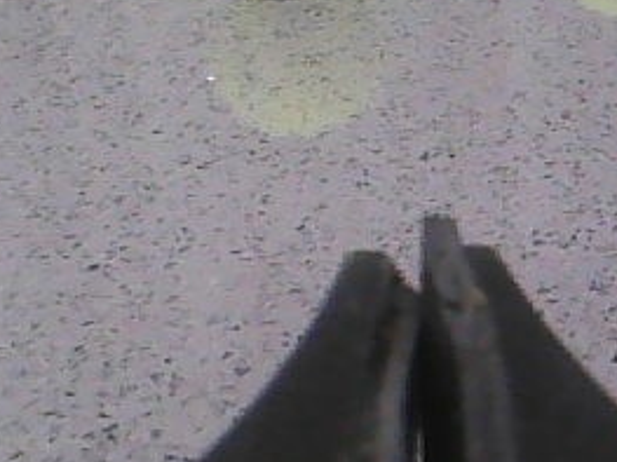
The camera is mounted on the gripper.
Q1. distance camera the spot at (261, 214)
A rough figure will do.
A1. 29 centimetres.

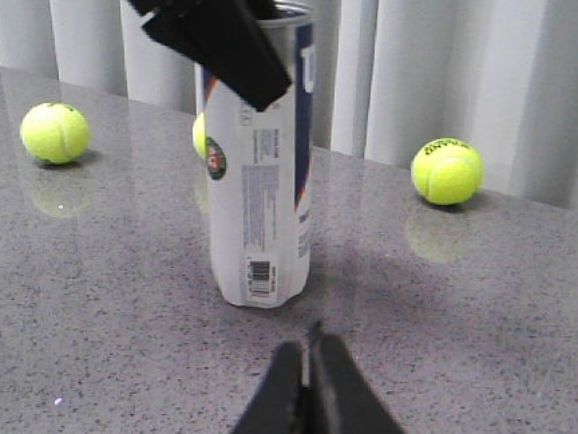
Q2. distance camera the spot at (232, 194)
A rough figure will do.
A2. 44 centimetres.

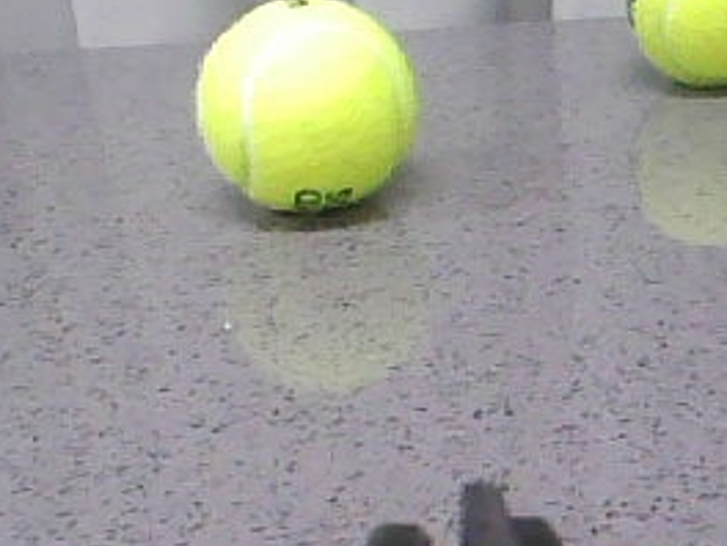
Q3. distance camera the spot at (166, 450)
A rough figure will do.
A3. 31 centimetres.

